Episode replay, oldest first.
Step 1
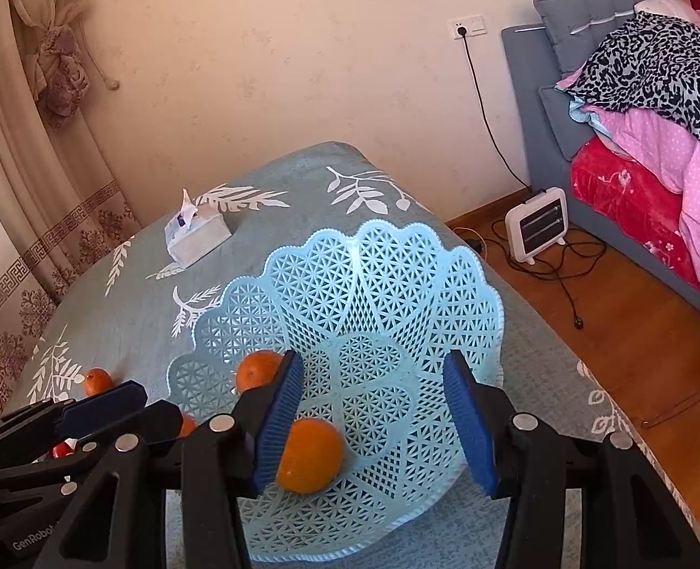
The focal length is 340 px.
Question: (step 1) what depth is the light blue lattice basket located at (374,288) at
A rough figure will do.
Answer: 24 cm

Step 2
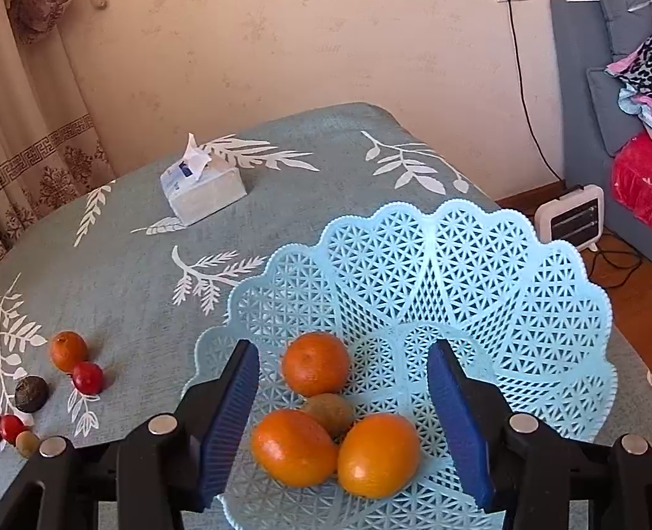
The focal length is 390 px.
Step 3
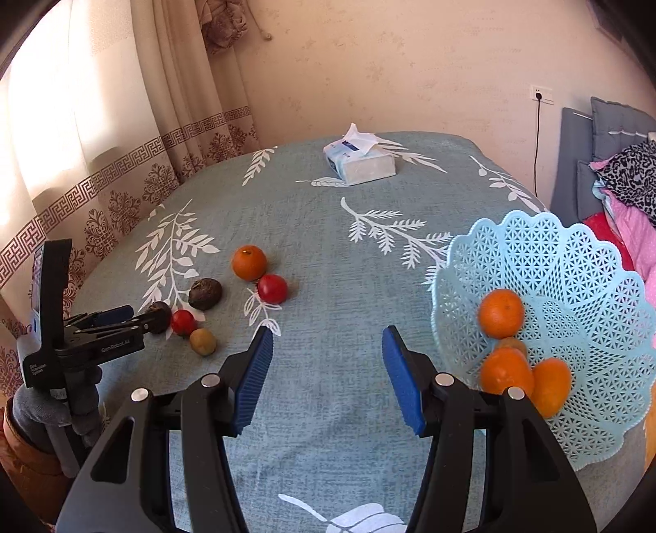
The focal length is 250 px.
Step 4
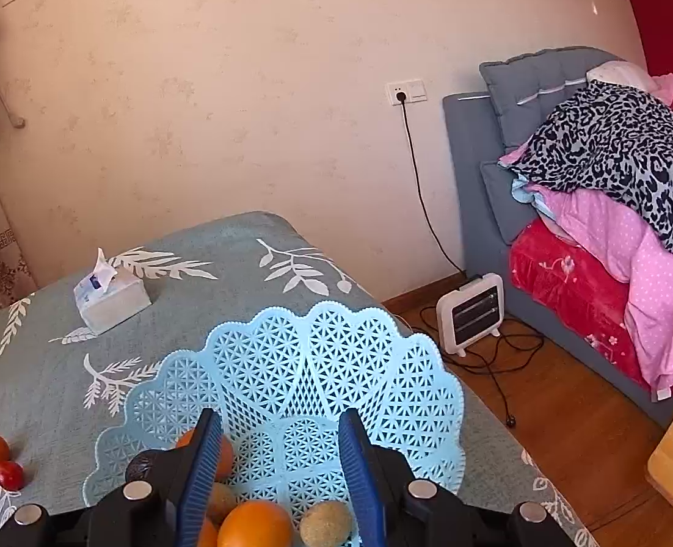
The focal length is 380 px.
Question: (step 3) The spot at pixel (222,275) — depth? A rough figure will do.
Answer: 29 cm

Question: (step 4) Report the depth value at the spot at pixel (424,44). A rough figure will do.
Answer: 131 cm

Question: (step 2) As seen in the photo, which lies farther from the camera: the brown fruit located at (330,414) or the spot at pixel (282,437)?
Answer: the brown fruit located at (330,414)

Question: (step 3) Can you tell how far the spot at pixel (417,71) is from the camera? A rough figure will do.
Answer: 82 cm

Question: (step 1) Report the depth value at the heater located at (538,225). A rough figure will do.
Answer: 115 cm

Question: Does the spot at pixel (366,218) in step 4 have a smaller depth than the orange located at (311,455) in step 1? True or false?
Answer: false

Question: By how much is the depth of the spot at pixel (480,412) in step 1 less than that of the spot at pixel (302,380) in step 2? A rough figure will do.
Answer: 13 cm

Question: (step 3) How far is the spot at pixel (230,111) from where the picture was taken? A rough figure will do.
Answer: 96 cm

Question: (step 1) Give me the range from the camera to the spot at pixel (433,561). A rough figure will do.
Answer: 11 cm

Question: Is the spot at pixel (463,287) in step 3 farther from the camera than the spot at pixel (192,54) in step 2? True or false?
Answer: false

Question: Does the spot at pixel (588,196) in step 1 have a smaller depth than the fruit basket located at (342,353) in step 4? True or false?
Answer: false

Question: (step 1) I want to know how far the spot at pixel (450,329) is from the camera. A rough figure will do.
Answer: 18 cm

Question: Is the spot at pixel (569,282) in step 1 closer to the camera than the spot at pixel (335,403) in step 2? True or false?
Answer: false

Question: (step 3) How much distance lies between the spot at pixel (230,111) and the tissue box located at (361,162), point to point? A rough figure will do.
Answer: 96 cm

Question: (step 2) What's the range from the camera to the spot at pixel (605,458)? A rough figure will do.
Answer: 6 cm

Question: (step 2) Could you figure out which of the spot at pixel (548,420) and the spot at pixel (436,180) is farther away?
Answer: the spot at pixel (436,180)

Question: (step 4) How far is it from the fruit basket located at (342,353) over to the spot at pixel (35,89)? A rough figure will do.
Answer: 135 cm

